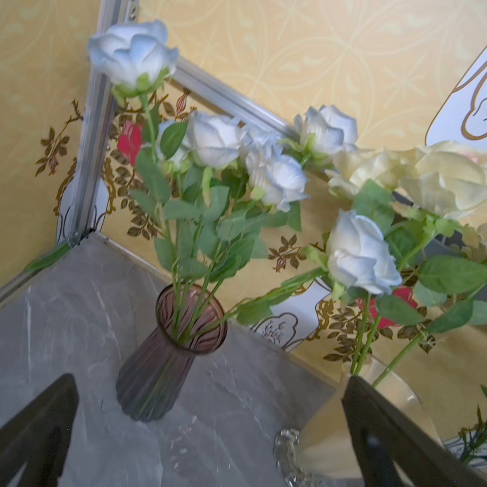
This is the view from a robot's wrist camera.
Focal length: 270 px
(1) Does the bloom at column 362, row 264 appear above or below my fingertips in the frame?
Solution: Above.
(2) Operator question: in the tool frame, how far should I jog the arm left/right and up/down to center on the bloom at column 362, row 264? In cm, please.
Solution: Right: 13.6 centimeters / down: 3.9 centimeters.
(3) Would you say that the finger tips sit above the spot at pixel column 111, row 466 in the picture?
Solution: Yes.
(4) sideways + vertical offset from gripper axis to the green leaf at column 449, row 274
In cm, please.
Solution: Right: 22.4 centimeters / down: 5.5 centimeters.
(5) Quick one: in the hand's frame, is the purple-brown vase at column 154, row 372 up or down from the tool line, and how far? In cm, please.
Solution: Down: 23.5 centimeters.
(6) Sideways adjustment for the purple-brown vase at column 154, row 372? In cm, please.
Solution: Left: 7.1 centimeters.
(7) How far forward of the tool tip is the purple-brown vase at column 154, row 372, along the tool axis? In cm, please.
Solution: 19.0 centimeters.
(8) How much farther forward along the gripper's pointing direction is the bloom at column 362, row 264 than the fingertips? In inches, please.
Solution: 5.4 inches.
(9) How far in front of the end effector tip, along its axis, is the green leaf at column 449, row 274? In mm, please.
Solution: 146 millimeters.
